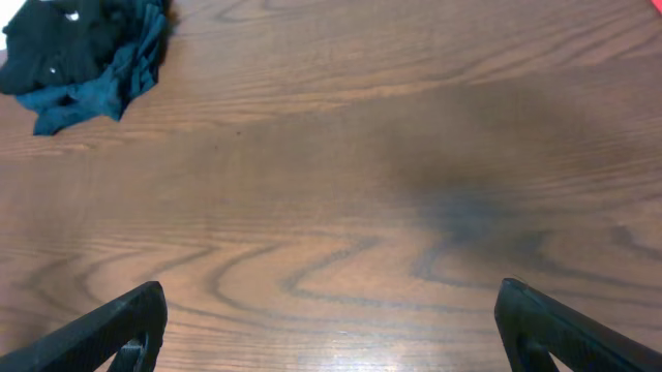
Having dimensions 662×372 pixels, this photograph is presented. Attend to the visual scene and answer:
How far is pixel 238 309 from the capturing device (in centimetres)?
36.3

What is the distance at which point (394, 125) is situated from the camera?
0.397 meters

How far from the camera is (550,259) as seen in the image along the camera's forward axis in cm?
29.3

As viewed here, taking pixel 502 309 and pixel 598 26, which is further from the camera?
pixel 598 26

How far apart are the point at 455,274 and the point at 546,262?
77 mm

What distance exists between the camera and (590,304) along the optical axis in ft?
0.892

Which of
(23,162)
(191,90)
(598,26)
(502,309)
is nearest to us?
(502,309)

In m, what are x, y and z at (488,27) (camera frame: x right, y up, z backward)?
(0.198, 0.194, -0.410)

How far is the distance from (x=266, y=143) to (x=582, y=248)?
359mm

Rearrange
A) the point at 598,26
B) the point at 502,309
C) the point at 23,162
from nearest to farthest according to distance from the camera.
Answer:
the point at 502,309, the point at 598,26, the point at 23,162

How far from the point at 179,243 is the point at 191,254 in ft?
0.088

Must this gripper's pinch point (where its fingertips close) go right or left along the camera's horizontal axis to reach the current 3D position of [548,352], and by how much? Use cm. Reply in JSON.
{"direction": "right", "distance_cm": 5.4}

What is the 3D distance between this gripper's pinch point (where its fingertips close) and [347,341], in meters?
0.251

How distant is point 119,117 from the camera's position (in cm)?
55.8

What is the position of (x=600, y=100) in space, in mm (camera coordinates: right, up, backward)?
(275, 84, -335)

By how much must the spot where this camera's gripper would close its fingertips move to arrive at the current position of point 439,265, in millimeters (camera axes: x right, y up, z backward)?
(106, -42, -225)

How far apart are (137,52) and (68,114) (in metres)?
0.164

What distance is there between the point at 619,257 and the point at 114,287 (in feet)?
1.781

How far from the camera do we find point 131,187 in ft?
1.603

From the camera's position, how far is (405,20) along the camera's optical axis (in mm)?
455

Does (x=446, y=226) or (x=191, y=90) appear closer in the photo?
(x=446, y=226)

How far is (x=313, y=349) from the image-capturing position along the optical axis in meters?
0.323

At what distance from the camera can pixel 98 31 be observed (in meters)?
0.516

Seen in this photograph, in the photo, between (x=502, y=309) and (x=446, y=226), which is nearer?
(x=502, y=309)

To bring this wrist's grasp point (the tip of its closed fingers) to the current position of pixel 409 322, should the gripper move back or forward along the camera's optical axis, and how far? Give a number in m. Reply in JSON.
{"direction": "forward", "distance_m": 0.213}

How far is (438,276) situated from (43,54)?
662 millimetres

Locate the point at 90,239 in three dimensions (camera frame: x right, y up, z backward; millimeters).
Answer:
(-337, -78, -472)
